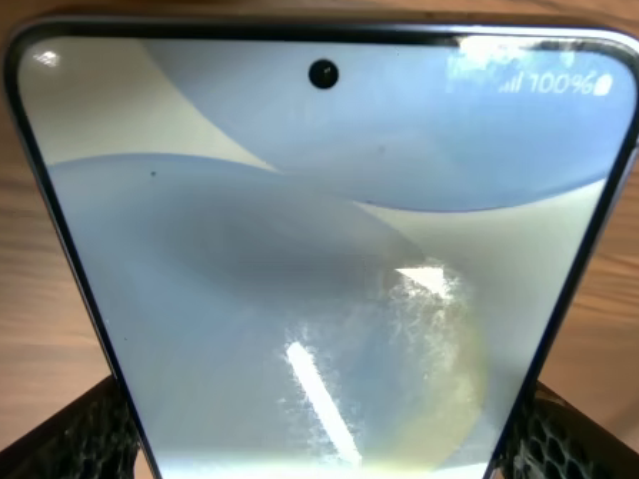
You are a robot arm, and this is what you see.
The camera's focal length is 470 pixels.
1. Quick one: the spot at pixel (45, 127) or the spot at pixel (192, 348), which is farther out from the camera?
the spot at pixel (192, 348)
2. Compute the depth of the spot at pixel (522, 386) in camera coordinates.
3.2 in
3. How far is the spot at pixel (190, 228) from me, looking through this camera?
2.6 in
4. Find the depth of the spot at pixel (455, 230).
2.5 in
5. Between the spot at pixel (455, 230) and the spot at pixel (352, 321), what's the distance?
0.9 in
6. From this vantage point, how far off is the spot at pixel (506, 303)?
2.8 in
